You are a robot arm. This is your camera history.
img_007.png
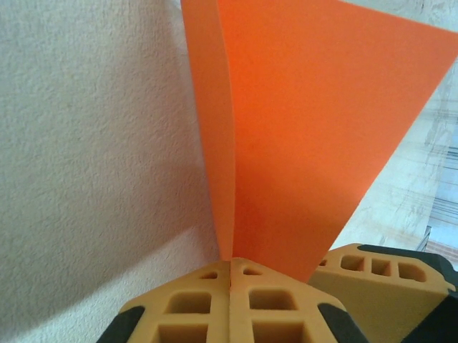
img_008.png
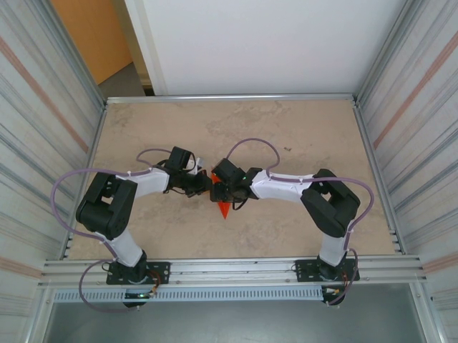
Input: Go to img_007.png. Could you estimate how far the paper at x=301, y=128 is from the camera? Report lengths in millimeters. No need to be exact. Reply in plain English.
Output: Estimated at 101 millimeters.
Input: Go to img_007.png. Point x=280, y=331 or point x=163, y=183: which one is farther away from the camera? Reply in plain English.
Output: Point x=163, y=183 is farther.
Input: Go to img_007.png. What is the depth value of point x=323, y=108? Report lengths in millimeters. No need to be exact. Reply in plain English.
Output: It's roughly 99 millimeters from the lens.
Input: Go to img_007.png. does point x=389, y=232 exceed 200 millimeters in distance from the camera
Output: Yes
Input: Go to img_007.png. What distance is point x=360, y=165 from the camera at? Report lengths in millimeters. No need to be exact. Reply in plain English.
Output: 104 millimeters, roughly.
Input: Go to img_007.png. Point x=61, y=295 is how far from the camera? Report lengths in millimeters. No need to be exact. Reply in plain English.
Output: Point x=61, y=295 sits about 82 millimeters away.
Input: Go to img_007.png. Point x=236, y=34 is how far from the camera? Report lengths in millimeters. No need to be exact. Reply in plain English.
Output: I'd estimate 92 millimeters.
